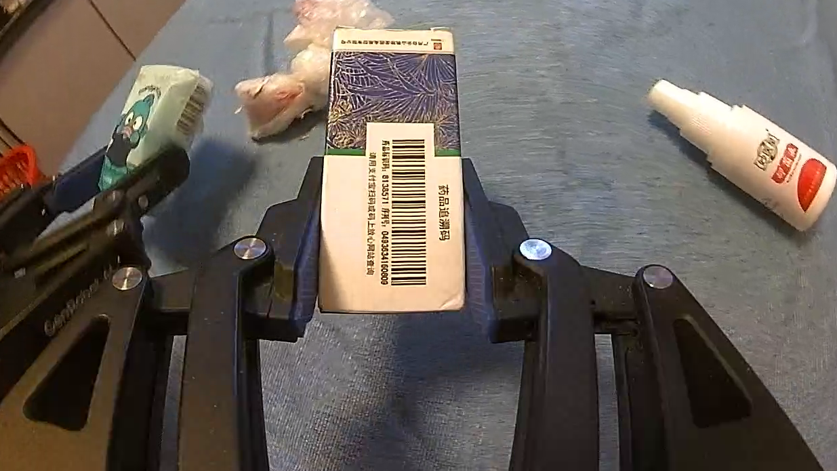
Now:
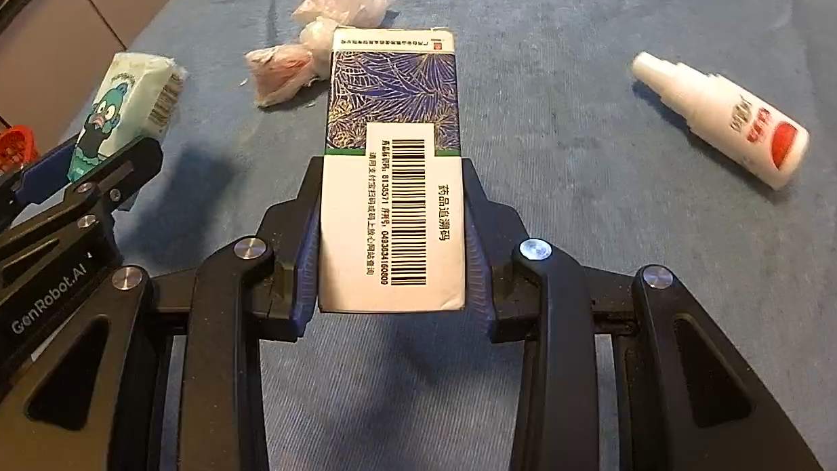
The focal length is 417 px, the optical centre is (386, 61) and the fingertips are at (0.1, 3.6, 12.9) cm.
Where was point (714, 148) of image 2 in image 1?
[737, 187]
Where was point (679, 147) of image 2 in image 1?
[698, 184]
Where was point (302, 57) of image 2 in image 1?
[293, 88]
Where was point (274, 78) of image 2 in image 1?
[265, 110]
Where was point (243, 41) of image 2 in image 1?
[243, 63]
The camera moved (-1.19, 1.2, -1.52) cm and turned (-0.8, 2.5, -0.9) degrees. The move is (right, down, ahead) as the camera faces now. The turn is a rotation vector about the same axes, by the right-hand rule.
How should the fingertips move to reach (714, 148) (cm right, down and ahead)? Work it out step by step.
Same point in image 1: (737, 187)
Lens distortion: too large to triangulate
Depth by eye ≈ 14.7 cm
Right of the camera ≈ 15.4 cm
Down from the camera ≈ 4.1 cm
From the fingertips = (right, down, depth) - fingertips = (15.4, 4.1, 14.7) - (0.1, 3.6, 12.9) = (15.3, 0.5, 1.8) cm
Between the fingers? no
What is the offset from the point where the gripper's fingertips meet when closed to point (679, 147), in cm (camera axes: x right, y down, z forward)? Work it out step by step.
Same point in image 1: (698, 184)
Lens distortion: too large to triangulate
Depth by eye ≈ 15.4 cm
Right of the camera ≈ 13.5 cm
Down from the camera ≈ 4.0 cm
From the fingertips = (right, down, depth) - fingertips = (13.5, 4.0, 15.4) - (0.1, 3.6, 12.9) = (13.4, 0.4, 2.5) cm
Between the fingers? no
